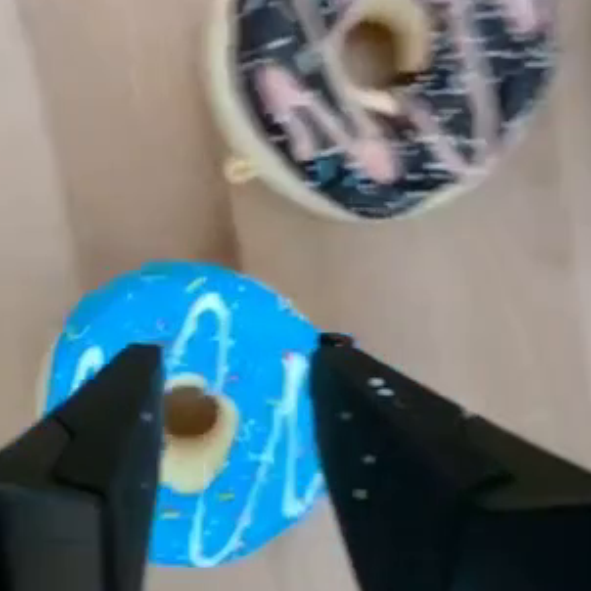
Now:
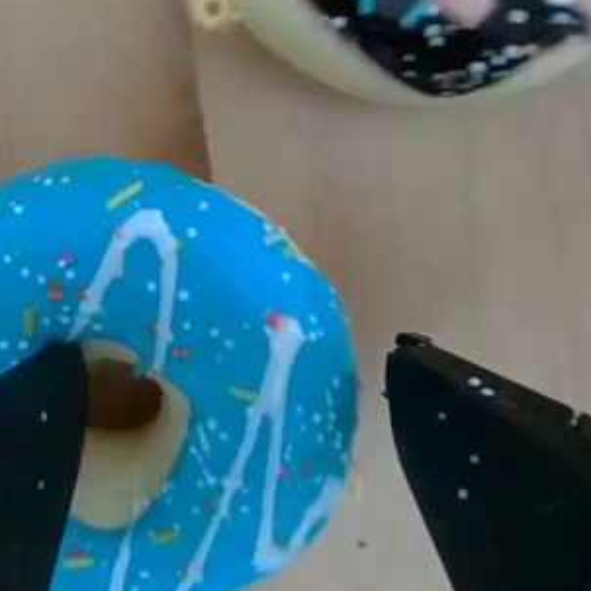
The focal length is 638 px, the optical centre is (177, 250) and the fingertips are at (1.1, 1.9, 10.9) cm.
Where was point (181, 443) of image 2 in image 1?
[232, 435]
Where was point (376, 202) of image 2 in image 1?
[351, 280]
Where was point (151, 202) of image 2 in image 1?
[212, 287]
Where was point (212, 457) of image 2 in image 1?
[252, 443]
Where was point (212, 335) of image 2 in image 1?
[249, 366]
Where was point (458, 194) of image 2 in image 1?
[403, 274]
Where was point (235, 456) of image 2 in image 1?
[267, 442]
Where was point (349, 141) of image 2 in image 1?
[329, 243]
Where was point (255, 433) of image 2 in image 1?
[279, 426]
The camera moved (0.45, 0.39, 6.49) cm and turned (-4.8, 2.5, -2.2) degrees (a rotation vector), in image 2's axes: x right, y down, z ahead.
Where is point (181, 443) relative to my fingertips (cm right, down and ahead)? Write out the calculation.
In image 1: (232, 435)
Lens distortion: small
With the camera's turn undone = (232, 435) rotated by (4.8, -2.5, 2.2) degrees = (197, 379)
Shift in y = 379 - 443 = -64 px
Pixels from centre = 379 - 250 = 129 px
Depth = (focal length · move down - pixels from centre · move ahead) / shift = (638 · 0.39 - 129 · 6.49) / (-64) = (248.82 - 837.21) / (-64) = -588.39 / (-64) = 9.2 cm
Right of the camera = (x - centre x) · depth / focal length = (181 - 177) · 9.2 / 638 = 0.1 cm
Down from the camera = (y - centre y) · depth / focal length = (443 - 250) · 9.2 / 638 = 2.8 cm
Offset = (right, down, depth) - fingertips = (0.1, 2.8, 9.2) - (1.1, 1.9, 10.9) = (-1.0, 0.9, -1.7) cm
Would closing now pinch that exact spot? yes
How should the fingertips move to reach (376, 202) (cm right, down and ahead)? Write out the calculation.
In image 1: (351, 280)
Lens distortion: small
With the camera's turn undone = (351, 280) rotated by (4.8, -2.5, 2.2) degrees = (321, 233)
Shift in x = 321 - 376 = -55 px
Pixels from centre = 321 - 177 = 144 px
Depth = (focal length · move right - pixels from centre · move ahead) / shift = (638 · 0.45 - 144 · 6.49) / (-55) = (287.1 - 934.56) / (-55) = -647.46 / (-55) = 11.8 cm
Right of the camera = (x - centre x) · depth / focal length = (376 - 177) · 11.8 / 638 = 3.7 cm
Down from the camera = (y - centre y) · depth / focal length = (202 - 250) · 11.8 / 638 = -0.9 cm
Offset = (right, down, depth) - fingertips = (3.7, -0.9, 11.8) - (1.1, 1.9, 10.9) = (2.6, -2.8, 0.9) cm
Would closing now pinch that exact spot? no
